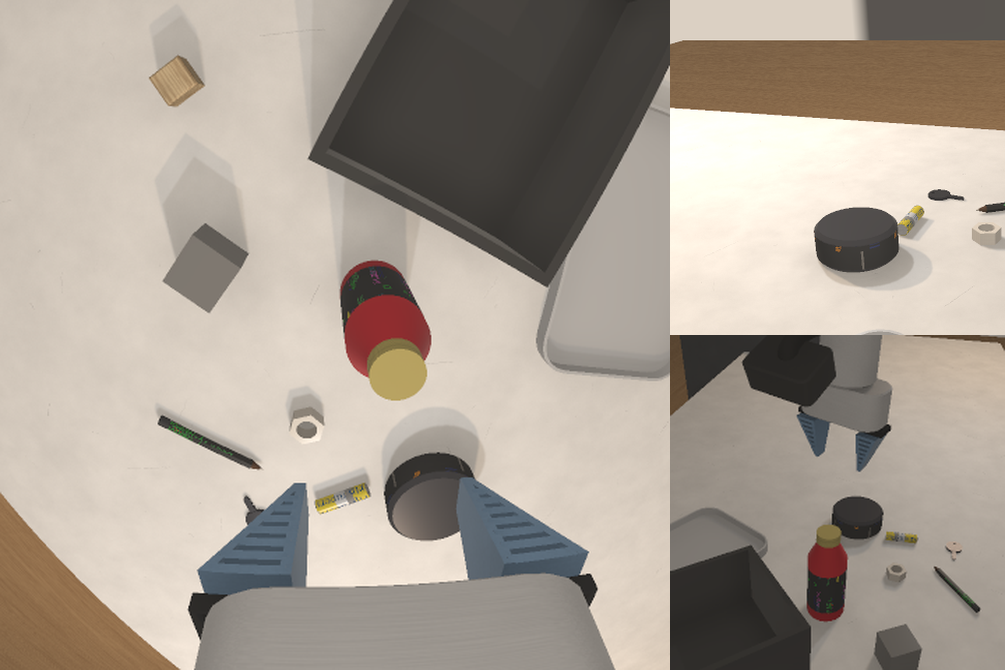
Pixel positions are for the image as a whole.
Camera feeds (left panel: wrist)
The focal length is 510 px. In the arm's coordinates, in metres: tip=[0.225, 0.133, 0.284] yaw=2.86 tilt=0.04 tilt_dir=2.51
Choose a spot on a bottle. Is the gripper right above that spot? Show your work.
Bottle: at (384, 329)
Spot straight below the gripper: (345, 269)
Gap right in the picture ≈ 0.016 m
Gap up in the picture ≈ -0.003 m
Picture right, in the arm's axes = (cos(yaw), sin(yaw)) = (cos(2.86), sin(2.86)) = (-0.961, 0.278)
Picture up, in the arm's axes = (-sin(yaw), cos(yaw)) = (-0.278, -0.961)
Move = gap right × picture right + gap up × picture up = 0.016 × (-0.961, 0.278) + (-0.003) × (-0.278, -0.961) = (-0.015, 0.007) m
Goal = tip + move = (0.225, 0.133) + (-0.015, 0.007) = (0.210, 0.140) m
Length of the move = √((-0.015)² + 0.007²) = 0.017 m
Lined up (within 0.02 m)? 0.017 < 0.02, so yes
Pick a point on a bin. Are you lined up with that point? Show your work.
Bin: at (501, 113)
Spot straight below the gripper: (345, 269)
Gap right in the picture ≈ 0.111 m
Gap up in the picture ≈ 0.115 m
Picture right, in the arm's axes = (cos(yaw), sin(yaw)) = (cos(2.86), sin(2.86)) = (-0.961, 0.278)
Picture up, in the arm's axes = (-sin(yaw), cos(yaw)) = (-0.278, -0.961)
Move = gap right × picture right + gap up × picture up = 0.111 × (-0.961, 0.278) + 0.115 × (-0.278, -0.961) = (-0.139, -0.080) m
Goal = tip + move = (0.225, 0.133) + (-0.139, -0.080) = (0.086, 0.053) m
Length of the move = √((-0.139)² + (-0.080)²) = 0.160 m
Lined up (within 0.02 m)? 0.160 ≥ 0.02, so no
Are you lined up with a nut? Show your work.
Nut: at (303, 433)
Spot straight below the gripper: (345, 269)
Gap right in the picture ≈ -0.037 m
Gap up in the picture ≈ -0.137 m
Picture right, in the arm's axes = (cos(yaw), sin(yaw)) = (cos(2.86), sin(2.86)) = (-0.961, 0.278)
Picture up, in the arm's axes = (-sin(yaw), cos(yaw)) = (-0.278, -0.961)
Move = gap right × picture right + gap up × picture up = -0.037 × (-0.961, 0.278) + (-0.137) × (-0.278, -0.961) = (0.074, 0.121) m
Goal = tip + move = (0.225, 0.133) + (0.074, 0.121) = (0.299, 0.254) m
Length of the move = √(0.074² + 0.121²) = 0.142 m
Lined up (within 0.02 m)? 0.142 ≥ 0.02, so no
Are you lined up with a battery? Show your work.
Battery: at (342, 498)
Spot straight below the gripper: (345, 269)
Gap right in the picture ≈ -0.007 m
Gap up in the picture ≈ -0.207 m
Picture right, in the arm's axes = (cos(yaw), sin(yaw)) = (cos(2.86), sin(2.86)) = (-0.961, 0.278)
Picture up, in the arm's axes = (-sin(yaw), cos(yaw)) = (-0.278, -0.961)
Move = gap right × picture right + gap up × picture up = -0.007 × (-0.961, 0.278) + (-0.207) × (-0.278, -0.961) = (0.064, 0.197) m
Goal = tip + move = (0.225, 0.133) + (0.064, 0.197) = (0.289, 0.330) m
Length of the move = √(0.064² + 0.197²) = 0.207 m
Lined up (within 0.02 m)? 0.207 ≥ 0.02, so no
